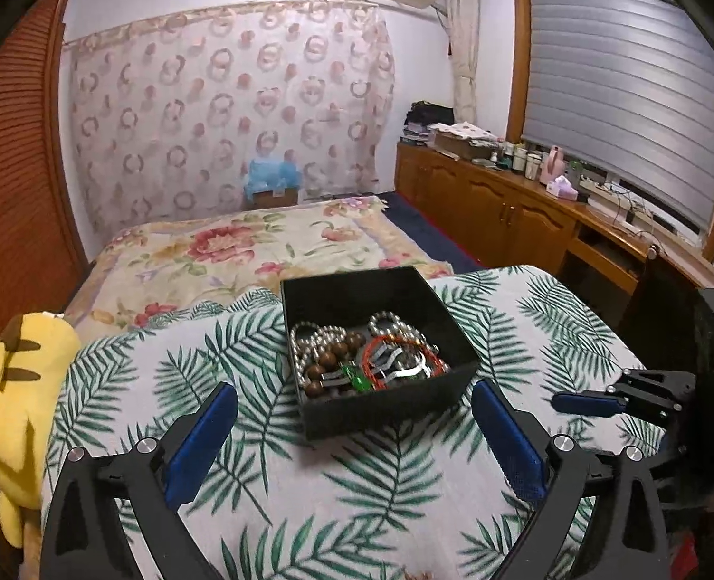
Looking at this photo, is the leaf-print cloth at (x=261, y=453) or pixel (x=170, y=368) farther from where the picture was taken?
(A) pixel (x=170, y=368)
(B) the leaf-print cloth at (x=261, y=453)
A

